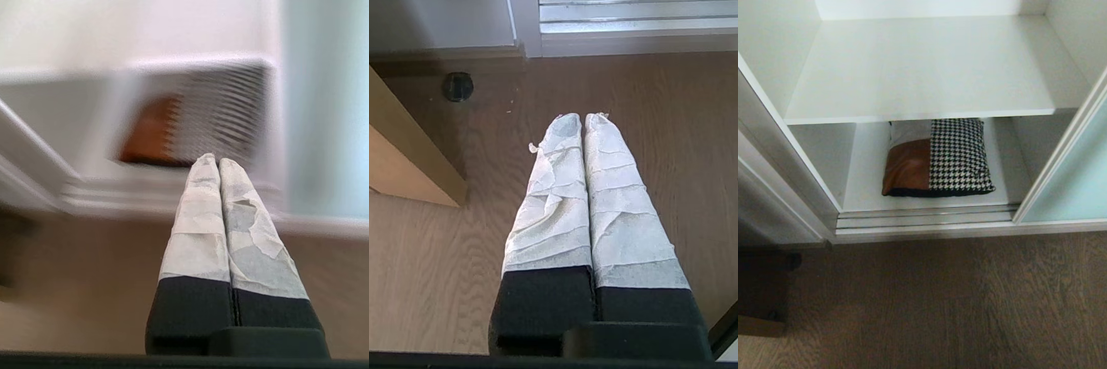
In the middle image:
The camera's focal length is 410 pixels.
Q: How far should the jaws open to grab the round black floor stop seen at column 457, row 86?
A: 6.4 cm.
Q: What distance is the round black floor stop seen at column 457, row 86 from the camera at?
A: 82.1 cm.
